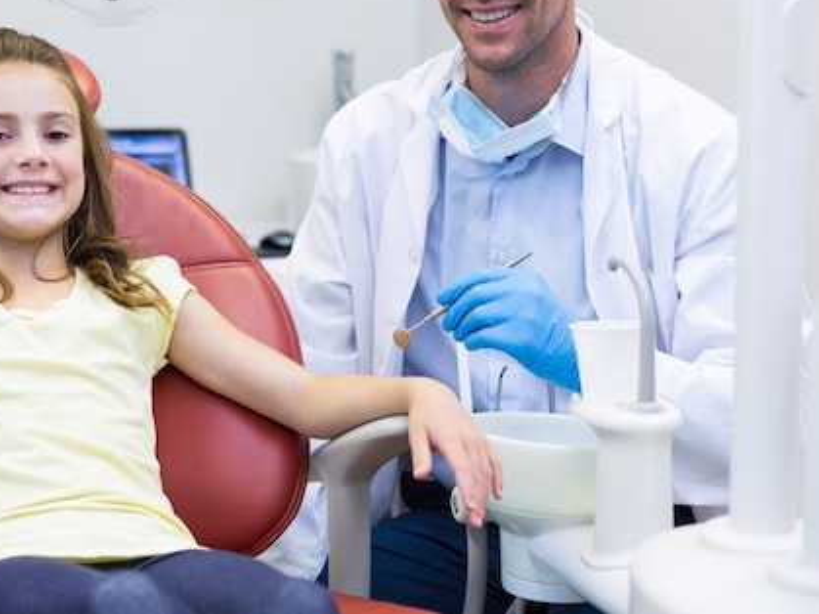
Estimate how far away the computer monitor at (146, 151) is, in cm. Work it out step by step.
Edges: (106, 131), (190, 173)
Real span ≈ 17.6 cm
Span in pixels = √((190 - 106)² + (173 - 131)²) = 94 px
Focal length ≈ 1650 px
Distance from the camera = focal length × real span / span in pixels = 1650 × 17.6 / 94 = 308.9 cm
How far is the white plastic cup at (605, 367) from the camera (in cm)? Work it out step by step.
Edges: (605, 320), (605, 404)
Real span ≈ 7.2 cm
Span in pixels = 404 - 320 = 84 px
Distance from the camera = focal length × real span / span in pixels = 1650 × 7.2 / 84 = 141.4 cm
